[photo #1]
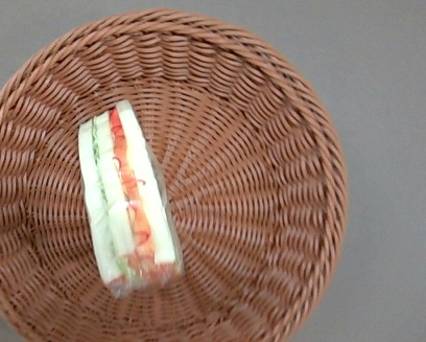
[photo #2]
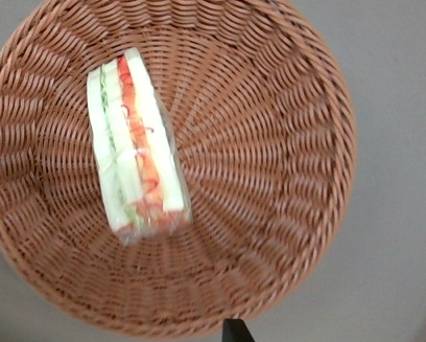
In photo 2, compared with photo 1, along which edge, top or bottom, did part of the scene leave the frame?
Top
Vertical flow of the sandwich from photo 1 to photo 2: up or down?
Up
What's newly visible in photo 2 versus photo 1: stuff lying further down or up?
Down
